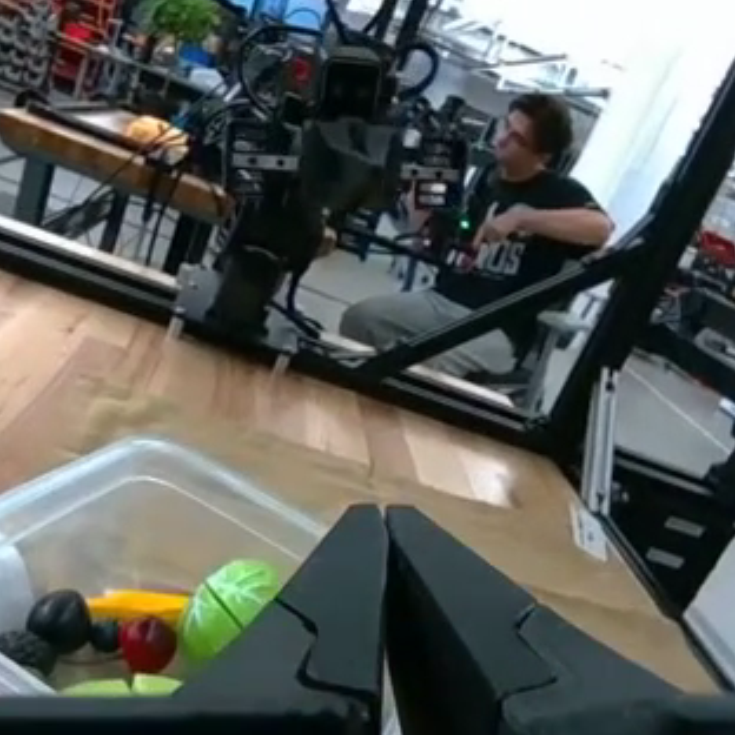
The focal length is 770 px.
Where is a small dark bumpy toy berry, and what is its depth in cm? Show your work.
Pixel: (62, 613)
Opposite edges: (41, 598), (85, 642)
Size in the image = √((85 − 41)² + (642 − 598)²) = 62 px
Actual size ≈ 2.5 cm
Distance from the camera = focal length × actual size / size in the image = 770 × 2.5 / 62 = 31.0 cm
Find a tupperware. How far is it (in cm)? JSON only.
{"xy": [128, 521], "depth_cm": 35.9}
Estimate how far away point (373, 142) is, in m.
0.546
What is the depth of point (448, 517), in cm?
58.1
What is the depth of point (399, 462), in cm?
64.7
